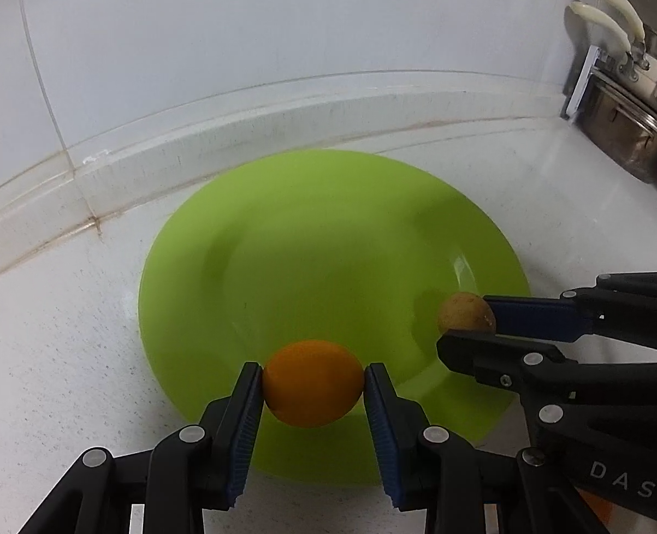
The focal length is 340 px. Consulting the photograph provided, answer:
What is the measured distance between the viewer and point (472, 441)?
0.394ft

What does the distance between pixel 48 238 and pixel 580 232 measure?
46.2 cm

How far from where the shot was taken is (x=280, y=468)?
11.1 cm

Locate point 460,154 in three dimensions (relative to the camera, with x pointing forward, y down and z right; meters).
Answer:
(0.307, -0.114, 0.133)

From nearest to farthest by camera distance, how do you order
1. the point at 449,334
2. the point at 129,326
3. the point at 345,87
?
the point at 449,334, the point at 129,326, the point at 345,87

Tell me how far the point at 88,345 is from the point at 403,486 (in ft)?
0.592

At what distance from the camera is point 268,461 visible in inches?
4.44

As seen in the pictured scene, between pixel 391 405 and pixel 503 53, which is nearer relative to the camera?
pixel 391 405

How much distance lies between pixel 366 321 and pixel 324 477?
83 mm

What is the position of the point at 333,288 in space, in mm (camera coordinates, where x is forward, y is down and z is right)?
(185, 12, 3)

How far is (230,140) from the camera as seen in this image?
24.0cm

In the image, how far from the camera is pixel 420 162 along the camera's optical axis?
286mm

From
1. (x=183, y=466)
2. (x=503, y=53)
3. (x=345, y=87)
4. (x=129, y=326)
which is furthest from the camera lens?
(x=503, y=53)

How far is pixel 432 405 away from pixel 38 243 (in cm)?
29.4

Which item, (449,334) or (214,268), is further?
(214,268)

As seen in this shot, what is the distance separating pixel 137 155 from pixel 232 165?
7.8cm

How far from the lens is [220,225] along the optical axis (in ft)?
0.648

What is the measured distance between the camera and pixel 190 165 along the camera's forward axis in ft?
0.771

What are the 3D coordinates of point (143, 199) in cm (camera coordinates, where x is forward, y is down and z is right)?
(22.9, -5.4, -14.3)

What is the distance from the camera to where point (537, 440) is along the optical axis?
0.210ft

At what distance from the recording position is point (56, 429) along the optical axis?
119 millimetres

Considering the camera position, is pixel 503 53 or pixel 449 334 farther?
pixel 503 53

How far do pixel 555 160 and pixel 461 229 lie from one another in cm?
26.7
